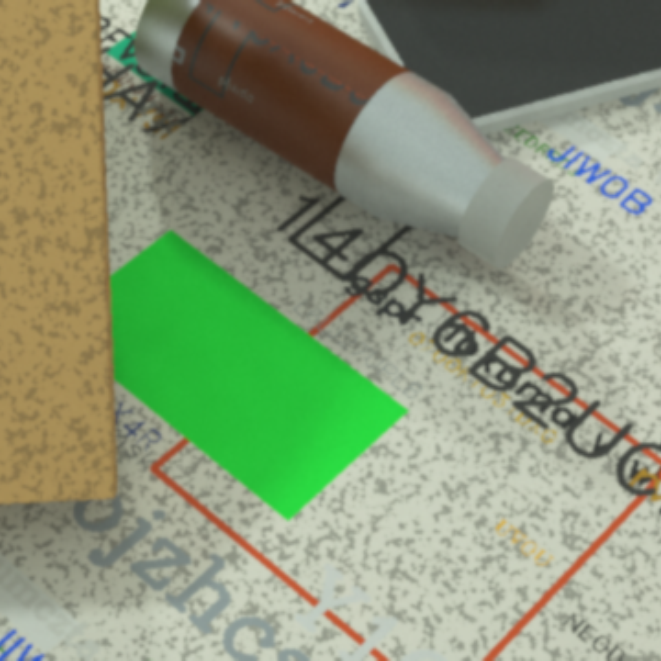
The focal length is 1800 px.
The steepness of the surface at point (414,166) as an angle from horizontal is 48 degrees.
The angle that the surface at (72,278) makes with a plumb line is 55 degrees.
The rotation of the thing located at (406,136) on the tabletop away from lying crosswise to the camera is 38 degrees.
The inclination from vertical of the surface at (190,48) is 31 degrees.
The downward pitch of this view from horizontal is 53 degrees.
